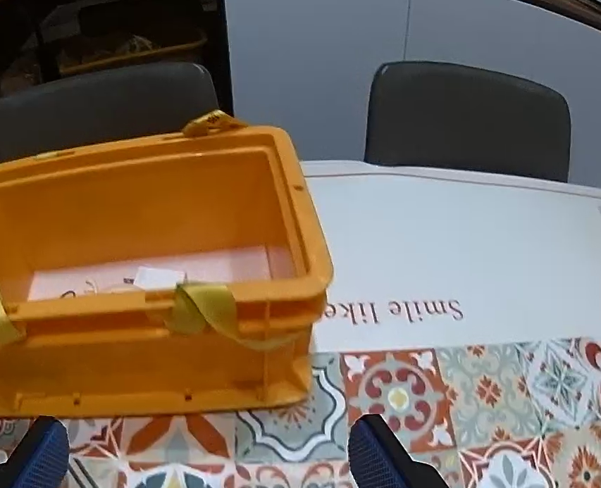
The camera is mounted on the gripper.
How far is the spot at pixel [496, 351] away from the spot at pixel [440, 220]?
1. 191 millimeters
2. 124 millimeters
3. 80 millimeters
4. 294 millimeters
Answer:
1
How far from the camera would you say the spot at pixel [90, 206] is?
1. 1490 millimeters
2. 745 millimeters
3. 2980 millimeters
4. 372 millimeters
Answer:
4
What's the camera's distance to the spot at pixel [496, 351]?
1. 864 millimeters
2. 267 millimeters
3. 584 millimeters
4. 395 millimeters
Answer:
4
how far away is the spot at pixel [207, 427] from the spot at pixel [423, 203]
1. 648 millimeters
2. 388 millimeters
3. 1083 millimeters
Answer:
2
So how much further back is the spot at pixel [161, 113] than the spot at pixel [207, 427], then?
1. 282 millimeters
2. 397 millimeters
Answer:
1
